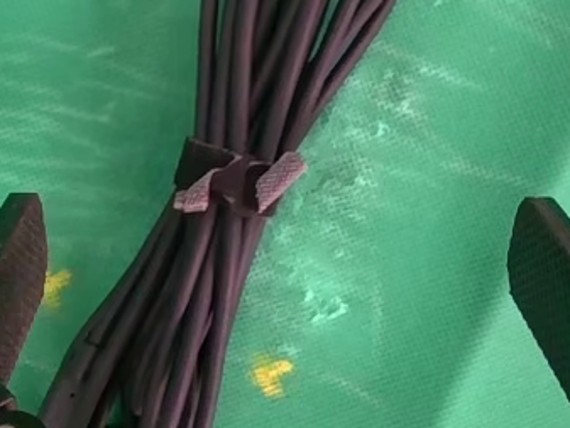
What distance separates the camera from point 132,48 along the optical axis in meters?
0.20

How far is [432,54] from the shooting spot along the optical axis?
0.21 m

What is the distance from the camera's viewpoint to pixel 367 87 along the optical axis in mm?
208

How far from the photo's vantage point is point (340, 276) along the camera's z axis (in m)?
0.22

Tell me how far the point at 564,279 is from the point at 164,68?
11.6 centimetres

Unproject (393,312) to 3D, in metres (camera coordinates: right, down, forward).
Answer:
(0.031, 0.029, 0.221)

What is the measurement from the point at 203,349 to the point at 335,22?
9.0 centimetres

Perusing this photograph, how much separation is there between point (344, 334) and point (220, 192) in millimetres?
67

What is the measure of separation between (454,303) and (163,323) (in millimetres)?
87

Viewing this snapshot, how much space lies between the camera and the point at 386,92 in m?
0.21

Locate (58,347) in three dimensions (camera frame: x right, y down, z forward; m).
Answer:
(-0.065, 0.038, 0.209)

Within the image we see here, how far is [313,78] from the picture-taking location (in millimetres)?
184

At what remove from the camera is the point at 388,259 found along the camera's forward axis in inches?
8.58

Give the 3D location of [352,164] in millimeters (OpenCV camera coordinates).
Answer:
(19, -14, 212)

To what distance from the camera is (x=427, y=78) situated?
0.690ft

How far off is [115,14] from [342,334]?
0.367 ft

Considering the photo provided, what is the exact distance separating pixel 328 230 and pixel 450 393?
6.3cm

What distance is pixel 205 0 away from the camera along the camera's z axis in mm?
182
